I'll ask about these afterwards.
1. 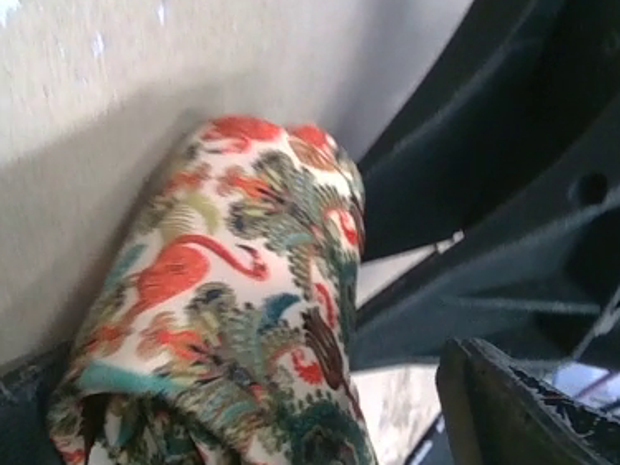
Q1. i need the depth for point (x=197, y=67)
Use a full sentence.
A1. In camera coordinates, point (x=197, y=67) has a depth of 7 inches.

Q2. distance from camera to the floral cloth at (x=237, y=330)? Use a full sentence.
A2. In this image, the depth of the floral cloth at (x=237, y=330) is roughly 5 inches.

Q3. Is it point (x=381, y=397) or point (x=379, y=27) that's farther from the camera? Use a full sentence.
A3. As for point (x=381, y=397) and point (x=379, y=27), the farther away is point (x=381, y=397).

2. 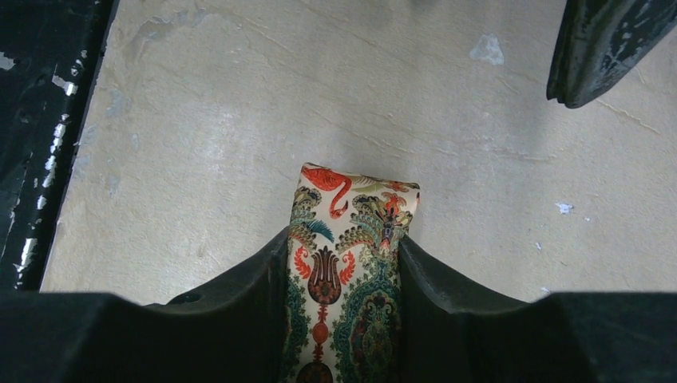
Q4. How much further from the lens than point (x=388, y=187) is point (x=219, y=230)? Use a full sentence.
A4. Along the optical axis, point (x=219, y=230) is offset behind point (x=388, y=187) by 1 inch.

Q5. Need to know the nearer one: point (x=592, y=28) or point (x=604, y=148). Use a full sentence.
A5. From the camera's viewpoint, the closer of point (x=592, y=28) and point (x=604, y=148) is point (x=592, y=28).

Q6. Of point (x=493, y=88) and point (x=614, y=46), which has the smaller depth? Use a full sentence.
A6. Between point (x=493, y=88) and point (x=614, y=46), the one that comes first in depth is point (x=614, y=46).

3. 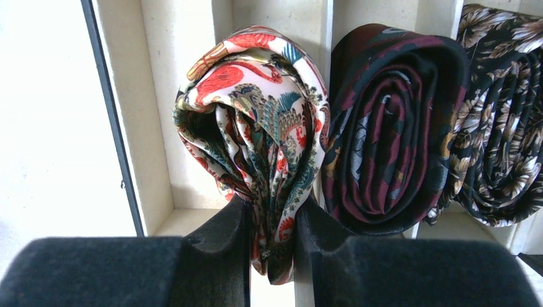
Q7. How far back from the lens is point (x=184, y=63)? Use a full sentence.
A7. Point (x=184, y=63) has a depth from the camera of 7 inches.

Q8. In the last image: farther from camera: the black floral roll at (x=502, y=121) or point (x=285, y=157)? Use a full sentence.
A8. When the black floral roll at (x=502, y=121) and point (x=285, y=157) are compared by camera distance, the farther is the black floral roll at (x=502, y=121).

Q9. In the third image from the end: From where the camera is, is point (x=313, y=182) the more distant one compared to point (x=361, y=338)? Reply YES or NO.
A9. NO.

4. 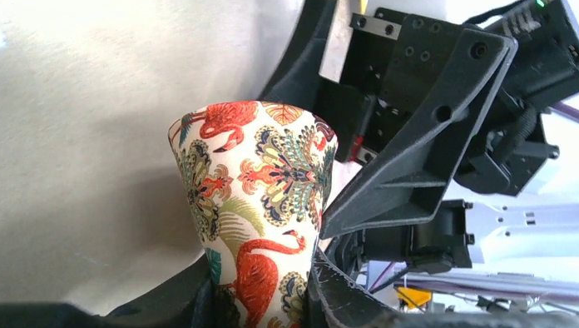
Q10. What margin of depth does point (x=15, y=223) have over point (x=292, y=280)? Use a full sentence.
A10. The depth gap between point (x=292, y=280) and the farther point (x=15, y=223) is 1 inch.

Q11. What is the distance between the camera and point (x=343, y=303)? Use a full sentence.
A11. The scene depth at point (x=343, y=303) is 3 inches.

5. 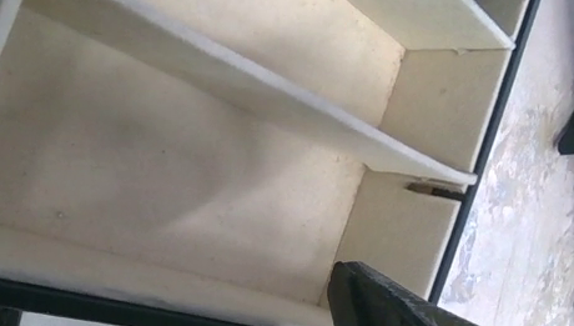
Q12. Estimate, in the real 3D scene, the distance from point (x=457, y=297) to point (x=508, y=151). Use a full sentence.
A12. The vector from point (x=457, y=297) to point (x=508, y=151) has a length of 3 inches.

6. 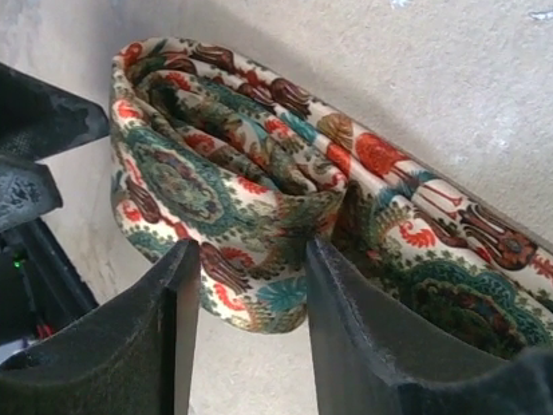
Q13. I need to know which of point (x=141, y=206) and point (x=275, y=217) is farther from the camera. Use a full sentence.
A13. Depth comparison of point (x=141, y=206) and point (x=275, y=217): the farther is point (x=141, y=206).

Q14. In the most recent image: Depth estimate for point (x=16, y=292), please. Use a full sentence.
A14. Point (x=16, y=292) appears at a camera distance of 15 inches.

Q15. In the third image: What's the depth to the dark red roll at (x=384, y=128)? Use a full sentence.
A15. As far as I can tell, the dark red roll at (x=384, y=128) is 5 inches from the camera.

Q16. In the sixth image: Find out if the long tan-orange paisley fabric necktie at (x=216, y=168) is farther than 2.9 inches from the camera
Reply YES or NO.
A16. YES.

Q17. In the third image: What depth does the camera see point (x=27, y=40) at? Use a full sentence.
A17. Point (x=27, y=40) is at a depth of 7 inches.

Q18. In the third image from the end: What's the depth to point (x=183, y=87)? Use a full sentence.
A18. As far as I can tell, point (x=183, y=87) is 8 inches from the camera.

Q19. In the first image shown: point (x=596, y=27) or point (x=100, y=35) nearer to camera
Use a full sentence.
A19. Measured from the camera, the closer of point (x=596, y=27) and point (x=100, y=35) is point (x=100, y=35).

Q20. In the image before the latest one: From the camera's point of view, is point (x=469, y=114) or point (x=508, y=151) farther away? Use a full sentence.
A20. Checking point (x=508, y=151) against point (x=469, y=114), the farther from the camera turns out to be point (x=508, y=151).

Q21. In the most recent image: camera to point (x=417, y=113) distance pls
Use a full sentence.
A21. The range from the camera to point (x=417, y=113) is 6 inches.

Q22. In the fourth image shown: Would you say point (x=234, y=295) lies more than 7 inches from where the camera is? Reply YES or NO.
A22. NO.

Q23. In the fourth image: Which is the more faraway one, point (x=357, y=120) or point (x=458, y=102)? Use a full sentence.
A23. Checking point (x=357, y=120) against point (x=458, y=102), the farther from the camera turns out to be point (x=357, y=120).

